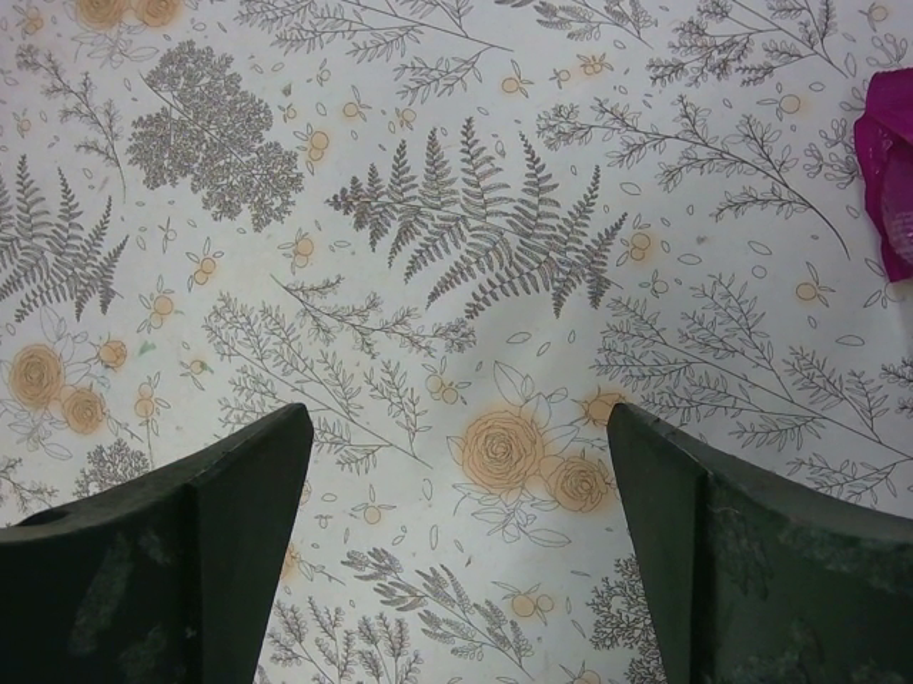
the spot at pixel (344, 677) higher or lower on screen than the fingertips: lower
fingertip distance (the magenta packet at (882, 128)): 0.22 m
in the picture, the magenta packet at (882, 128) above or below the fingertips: above
